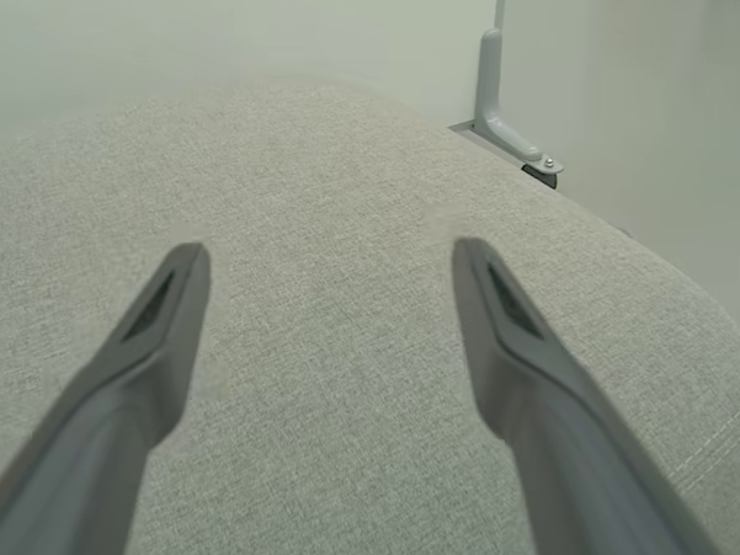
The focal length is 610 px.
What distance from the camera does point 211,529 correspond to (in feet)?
0.72

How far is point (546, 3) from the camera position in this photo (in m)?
2.45

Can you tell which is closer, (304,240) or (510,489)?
(510,489)

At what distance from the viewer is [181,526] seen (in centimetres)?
21.9

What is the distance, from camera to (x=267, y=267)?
317mm

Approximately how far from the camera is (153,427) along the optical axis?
0.267 feet

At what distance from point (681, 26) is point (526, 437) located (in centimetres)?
251.2

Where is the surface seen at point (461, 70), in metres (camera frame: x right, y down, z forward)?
(0.164, -0.372, 1.084)

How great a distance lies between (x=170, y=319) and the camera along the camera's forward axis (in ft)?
0.29

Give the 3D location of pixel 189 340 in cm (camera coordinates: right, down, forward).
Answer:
(-2.8, 1.0, 9.2)

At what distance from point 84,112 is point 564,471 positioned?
1.683ft

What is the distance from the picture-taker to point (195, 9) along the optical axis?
30.24 inches

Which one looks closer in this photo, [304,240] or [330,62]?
[304,240]

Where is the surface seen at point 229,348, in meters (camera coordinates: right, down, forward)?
(-0.064, 0.032, 0.274)

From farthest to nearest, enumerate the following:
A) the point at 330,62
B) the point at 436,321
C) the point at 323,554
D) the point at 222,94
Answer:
the point at 330,62
the point at 222,94
the point at 436,321
the point at 323,554

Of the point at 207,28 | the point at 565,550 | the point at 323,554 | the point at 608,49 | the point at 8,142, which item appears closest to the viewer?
the point at 565,550

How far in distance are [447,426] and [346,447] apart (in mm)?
42

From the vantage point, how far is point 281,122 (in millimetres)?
460

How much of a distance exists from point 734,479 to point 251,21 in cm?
77.4

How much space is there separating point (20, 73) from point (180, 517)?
0.69 metres

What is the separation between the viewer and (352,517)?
0.23 meters

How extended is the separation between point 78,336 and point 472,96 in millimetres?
990

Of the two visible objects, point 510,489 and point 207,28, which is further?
point 207,28
